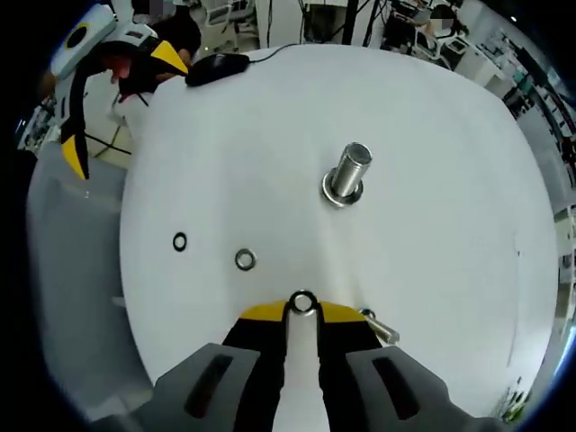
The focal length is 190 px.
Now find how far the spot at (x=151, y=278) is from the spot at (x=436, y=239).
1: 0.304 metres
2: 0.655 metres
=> 1
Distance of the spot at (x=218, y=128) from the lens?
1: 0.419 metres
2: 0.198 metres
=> 2
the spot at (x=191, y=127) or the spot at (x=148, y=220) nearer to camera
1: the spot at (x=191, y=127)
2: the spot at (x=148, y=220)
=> 2
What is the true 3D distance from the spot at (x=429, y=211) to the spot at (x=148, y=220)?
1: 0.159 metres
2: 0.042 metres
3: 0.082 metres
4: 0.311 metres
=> 4
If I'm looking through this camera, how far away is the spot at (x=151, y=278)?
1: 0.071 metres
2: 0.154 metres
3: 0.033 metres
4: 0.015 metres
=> 2
